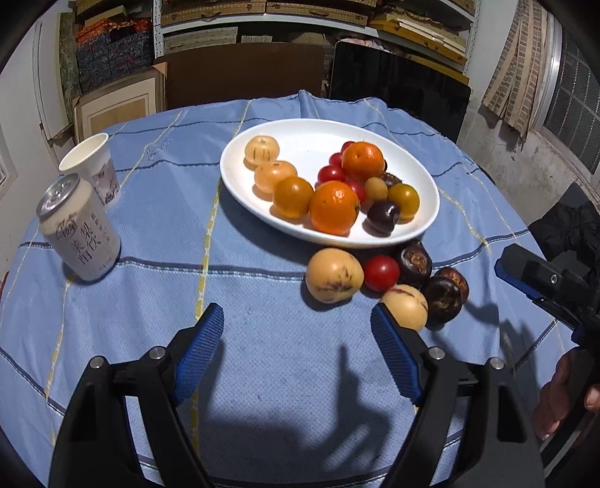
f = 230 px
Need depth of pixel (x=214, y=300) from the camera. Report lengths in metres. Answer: 0.167
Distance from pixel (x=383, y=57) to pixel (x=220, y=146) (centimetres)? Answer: 117.1
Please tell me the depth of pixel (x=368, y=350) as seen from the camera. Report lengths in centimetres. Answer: 15.2
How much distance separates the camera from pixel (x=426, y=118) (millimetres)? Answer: 1113
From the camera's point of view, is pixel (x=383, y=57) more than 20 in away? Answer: yes
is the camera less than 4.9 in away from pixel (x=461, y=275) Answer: no
